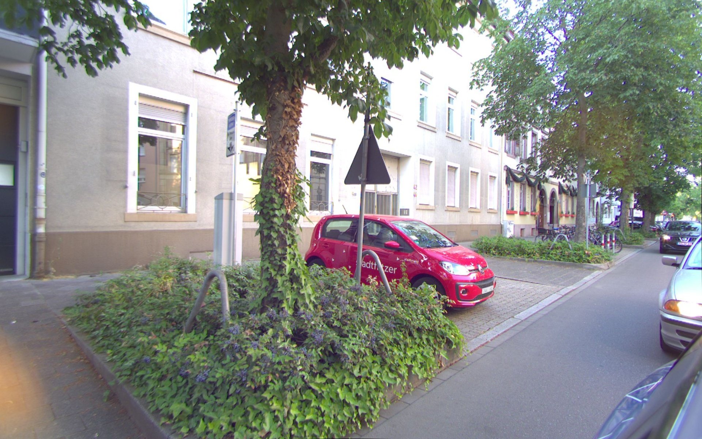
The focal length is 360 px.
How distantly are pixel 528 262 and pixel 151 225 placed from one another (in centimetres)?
1064

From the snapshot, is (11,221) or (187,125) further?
(187,125)

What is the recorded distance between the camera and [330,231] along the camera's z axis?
709 centimetres

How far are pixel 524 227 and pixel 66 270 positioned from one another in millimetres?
26145

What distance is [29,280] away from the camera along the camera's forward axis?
626 cm

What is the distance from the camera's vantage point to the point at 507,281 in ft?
27.8

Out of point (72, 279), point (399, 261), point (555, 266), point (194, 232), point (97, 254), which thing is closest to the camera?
point (399, 261)

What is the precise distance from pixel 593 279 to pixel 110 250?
36.2 ft

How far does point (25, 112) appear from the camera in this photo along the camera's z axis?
6.79 meters

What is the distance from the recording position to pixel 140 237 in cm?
772

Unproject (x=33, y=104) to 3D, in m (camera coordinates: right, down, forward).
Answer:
(-5.59, -1.90, 6.48)

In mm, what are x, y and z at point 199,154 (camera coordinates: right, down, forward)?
(-3493, -1397, 8651)

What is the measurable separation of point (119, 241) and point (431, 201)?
1248 cm

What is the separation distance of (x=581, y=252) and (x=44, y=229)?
13689 mm

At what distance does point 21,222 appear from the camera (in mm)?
6746

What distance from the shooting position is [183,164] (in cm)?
861

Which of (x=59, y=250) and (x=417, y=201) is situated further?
(x=417, y=201)

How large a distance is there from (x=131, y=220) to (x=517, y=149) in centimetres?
2324

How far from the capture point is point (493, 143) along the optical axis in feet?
72.5

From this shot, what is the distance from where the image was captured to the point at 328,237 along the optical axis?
6.98 metres

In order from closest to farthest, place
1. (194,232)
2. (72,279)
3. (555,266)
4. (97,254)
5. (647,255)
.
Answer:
(72,279) < (97,254) < (194,232) < (555,266) < (647,255)

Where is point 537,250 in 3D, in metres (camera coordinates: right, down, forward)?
(6.56, 1.14, 12.46)

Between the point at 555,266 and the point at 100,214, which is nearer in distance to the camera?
the point at 100,214
